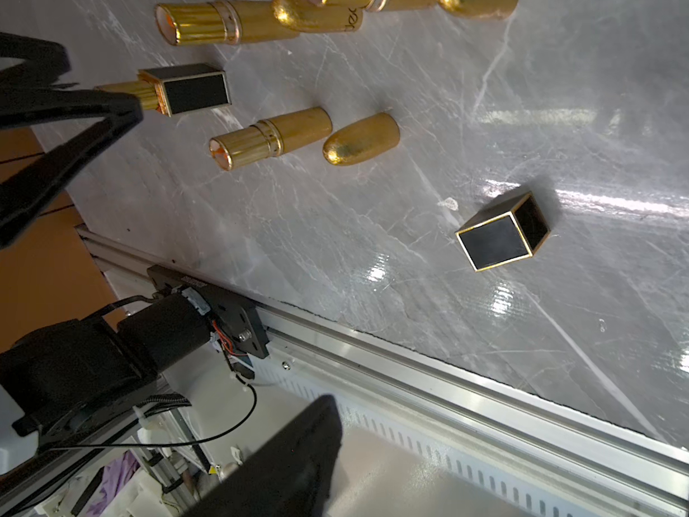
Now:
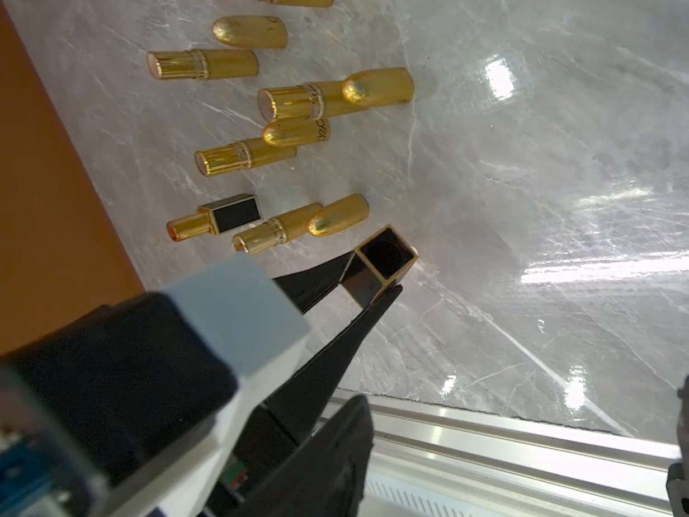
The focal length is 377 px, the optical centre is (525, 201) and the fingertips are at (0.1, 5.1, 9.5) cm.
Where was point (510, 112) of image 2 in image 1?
[659, 81]
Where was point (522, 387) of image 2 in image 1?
[551, 371]
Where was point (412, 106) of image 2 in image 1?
[506, 26]
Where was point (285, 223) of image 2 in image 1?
[281, 131]
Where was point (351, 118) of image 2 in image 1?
[403, 15]
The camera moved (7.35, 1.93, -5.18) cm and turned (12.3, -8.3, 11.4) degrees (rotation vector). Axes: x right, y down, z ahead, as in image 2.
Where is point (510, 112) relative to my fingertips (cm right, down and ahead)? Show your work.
Same point in image 1: (659, 81)
Lens distortion: small
Corrected for the turn = (659, 81) rotated by (-12.3, 8.3, -11.4) degrees = (696, 132)
Parallax in x = 696 - 510 = 186 px
Pixels from centre = 696 - 525 = 171 px
Depth = (focal length × move right - pixels from centre × move ahead) / parallax = (377 × 7.35 - 171 × (-5.18)) / 186 = (2770.95 - (-885.78)) / 186 = 3656.73 / 186 = 19.7 cm
Right of the camera ≈ -0.8 cm
Down from the camera ≈ -4.3 cm
Offset = (right, down, depth) - fingertips = (-0.8, -4.3, 19.7) - (0.1, 5.1, 9.5) = (-0.9, -9.4, 10.2) cm
Between the fingers? no
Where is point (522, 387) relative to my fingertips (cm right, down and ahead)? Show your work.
Same point in image 1: (551, 371)
Lens distortion: small
Corrected for the turn = (551, 371) rotated by (-12.3, 8.3, -11.4) degrees = (662, 471)
Parallax in x = 662 - 522 = 140 px
Pixels from centre = 662 - 525 = 137 px
Depth = (focal length × move right - pixels from centre × move ahead) / parallax = (377 × 7.35 - 137 × (-5.18)) / 140 = (2770.95 - (-709.66)) / 140 = 3480.61 / 140 = 24.9 cm
Right of the camera ≈ -0.2 cm
Down from the camera ≈ 11.5 cm
Offset = (right, down, depth) - fingertips = (-0.2, 11.5, 24.9) - (0.1, 5.1, 9.5) = (-0.3, 6.4, 15.4) cm
Between the fingers? no
